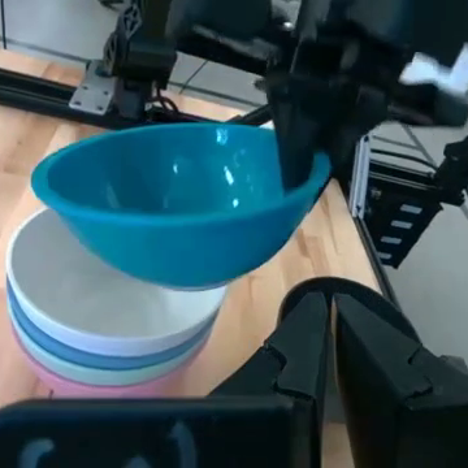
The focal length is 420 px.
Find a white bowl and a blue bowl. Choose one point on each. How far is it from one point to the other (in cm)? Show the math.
White bowl: at (92, 293), depth: about 29.9 cm
Blue bowl: at (167, 196), depth: about 27.2 cm
Offset across the image: about 9.0 cm
Depth offset = 29.9 - 27.2 = 2.7 cm
Straight-line distance = sqrt(offset across the image^2 + depth offset^2) = sqrt(9.0^2 + 2.7^2) = 9.4 cm
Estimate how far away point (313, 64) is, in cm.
22.6
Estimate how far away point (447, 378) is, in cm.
6.3
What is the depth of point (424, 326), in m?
1.775
